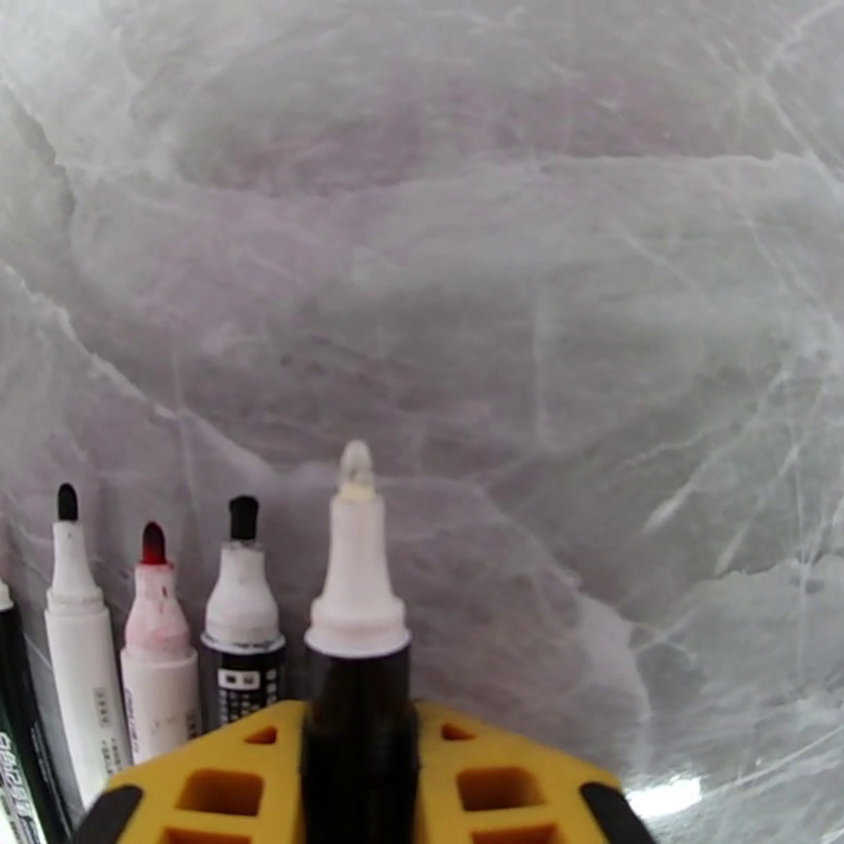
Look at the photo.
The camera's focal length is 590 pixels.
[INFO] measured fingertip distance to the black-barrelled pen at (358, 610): 32 mm
